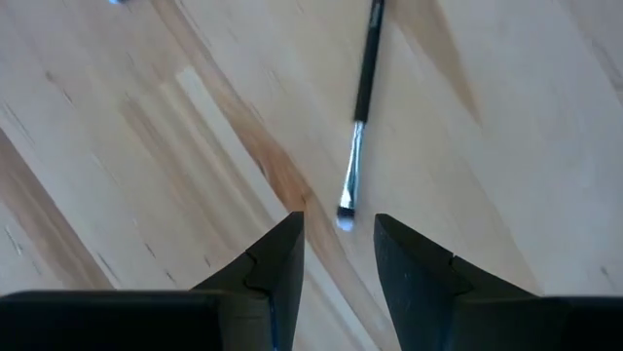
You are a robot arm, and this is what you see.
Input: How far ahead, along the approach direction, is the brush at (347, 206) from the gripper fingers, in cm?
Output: 4.6 cm
